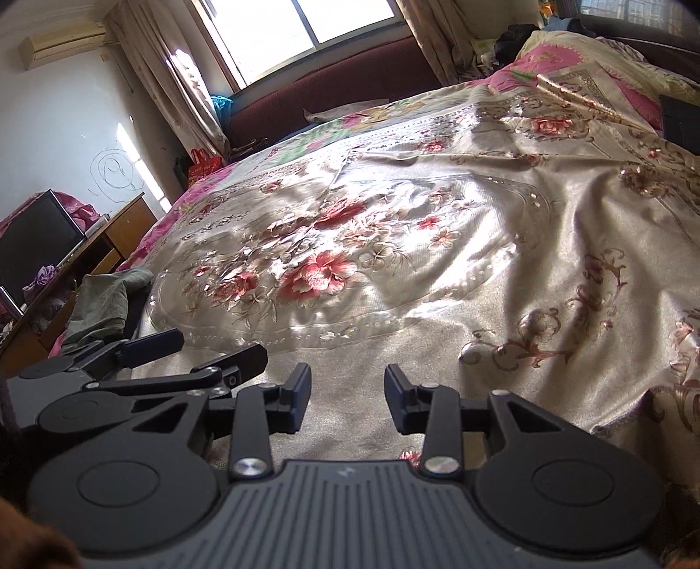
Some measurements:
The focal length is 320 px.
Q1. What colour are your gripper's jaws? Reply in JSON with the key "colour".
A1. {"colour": "black"}

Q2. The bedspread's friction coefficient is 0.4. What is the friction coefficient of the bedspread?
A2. It is 0.4.

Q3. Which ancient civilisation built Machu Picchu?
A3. The Inca built Machu Picchu in the 15th century.

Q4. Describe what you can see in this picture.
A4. A black gripper is in front of a bed with a shiny floral cover in a sunlit bedroom, with a window and curtains behind it and wooden furniture to the left.

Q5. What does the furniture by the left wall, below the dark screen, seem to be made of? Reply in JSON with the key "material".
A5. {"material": "wood"}

Q6. Would the wooden desk at (x=118, y=237) be more than 80 in from the camera in this shot? Write 1 for yes and 0 for no.
A6. 0

